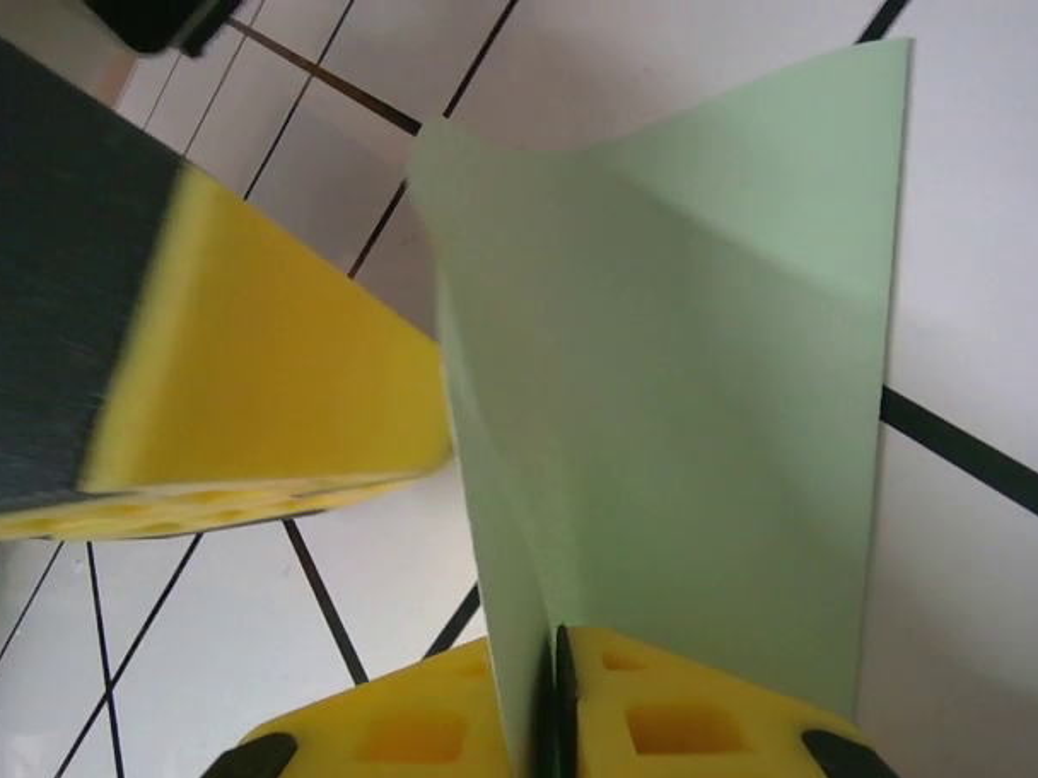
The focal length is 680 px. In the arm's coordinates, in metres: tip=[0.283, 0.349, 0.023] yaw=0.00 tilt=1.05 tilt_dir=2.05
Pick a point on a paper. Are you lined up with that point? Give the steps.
Paper: at (664, 316)
Going straight down, the gripper lands at: (548, 665)
Gap right in the image ~ 0.017 m
Gap up in the image ~ 0.054 m
Image right, in the arm's axes = (cos(yaw), sin(yaw)) = (cos(0.00), sin(0.00)) = (1.000, 0.000)
Image up, in the arm's axes = (-sin(yaw), cos(yaw)) = (0.000, 1.000)
Move = gap right * image right + gap up * image up = 0.017 * (1.000, 0.000) + 0.054 * (0.000, 1.000) = (0.017, 0.054) m
New position = tip + move = (0.283, 0.349) + (0.017, 0.054) = (0.300, 0.403) m
Distance to move = sqrt(0.017**2 + 0.054**2) = 0.057 m
Lined up (within 0.02 m)? 0.057 >= 0.02, so no
